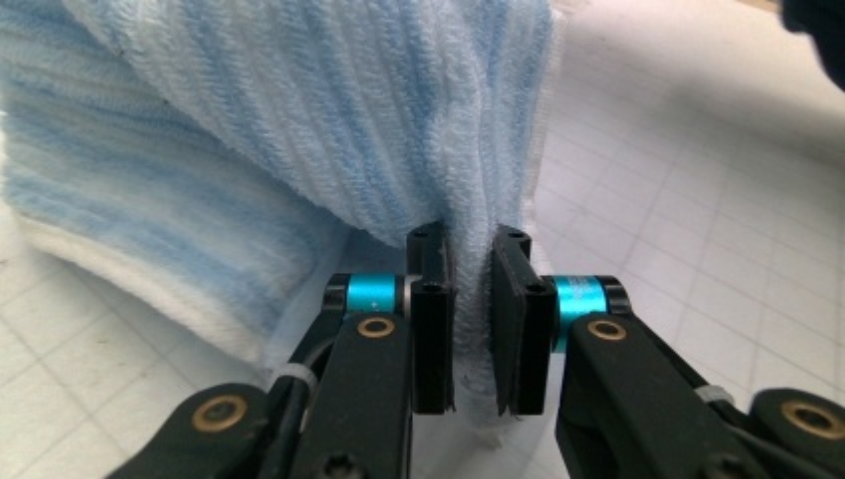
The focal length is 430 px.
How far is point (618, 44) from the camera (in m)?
0.288
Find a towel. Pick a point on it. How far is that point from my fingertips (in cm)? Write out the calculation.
Where the fingertips would meet: at (459, 268), depth ≈ 11.4 cm
Towel: at (317, 120), depth ≈ 9.8 cm
Ahead = object depth − fingertip depth = 9.8 − 11.4 = -1.6 cm
Right of the fingertips ≈ -3.3 cm
Down from the fingertips ≈ -3.4 cm
Straight-line distance = √(ahead² + right² + down²) = √((-1.6)² + (-3.3)² + (-3.4)²) = 5.0 cm
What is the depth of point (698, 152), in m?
0.216
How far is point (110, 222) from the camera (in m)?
0.118
